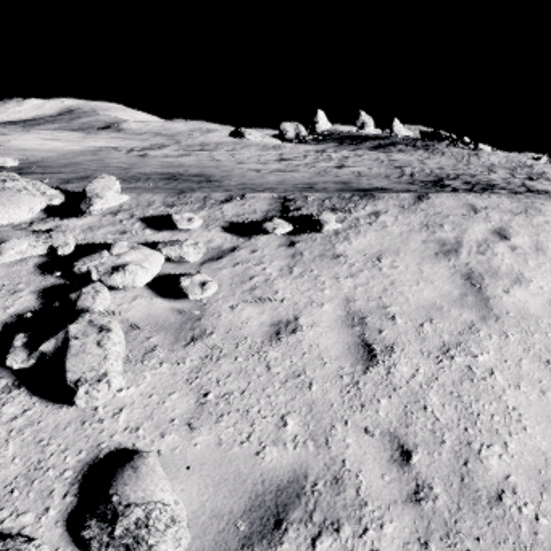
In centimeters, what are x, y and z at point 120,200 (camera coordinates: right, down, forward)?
(-267, -132, 866)

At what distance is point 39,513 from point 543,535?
13.1ft

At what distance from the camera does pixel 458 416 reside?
5.60 meters

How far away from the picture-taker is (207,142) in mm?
29593

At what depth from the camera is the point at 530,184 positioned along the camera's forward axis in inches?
836

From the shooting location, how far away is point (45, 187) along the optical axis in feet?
29.1

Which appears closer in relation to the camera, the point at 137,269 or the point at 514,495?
the point at 514,495

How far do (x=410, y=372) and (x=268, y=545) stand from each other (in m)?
2.57

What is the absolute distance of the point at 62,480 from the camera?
4.58 meters

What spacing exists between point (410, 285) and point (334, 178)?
1174cm

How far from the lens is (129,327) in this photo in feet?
21.0

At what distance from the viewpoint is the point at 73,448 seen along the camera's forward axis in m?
4.86

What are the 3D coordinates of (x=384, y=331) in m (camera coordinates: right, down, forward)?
(1.36, 0.64, 6.76)

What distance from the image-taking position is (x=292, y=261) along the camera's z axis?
813 centimetres

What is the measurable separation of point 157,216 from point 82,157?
38.7 feet

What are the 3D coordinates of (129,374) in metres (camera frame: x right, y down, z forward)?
(-1.56, 1.01, 5.71)

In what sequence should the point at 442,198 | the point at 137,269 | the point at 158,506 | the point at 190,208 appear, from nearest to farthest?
the point at 158,506 → the point at 137,269 → the point at 190,208 → the point at 442,198

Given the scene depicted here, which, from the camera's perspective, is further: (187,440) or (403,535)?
(187,440)

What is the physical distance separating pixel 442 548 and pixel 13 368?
429cm

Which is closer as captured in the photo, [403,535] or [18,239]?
[403,535]

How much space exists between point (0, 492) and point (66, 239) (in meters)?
3.87

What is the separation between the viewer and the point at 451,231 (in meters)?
9.72

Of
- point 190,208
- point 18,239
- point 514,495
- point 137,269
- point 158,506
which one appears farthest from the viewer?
point 190,208
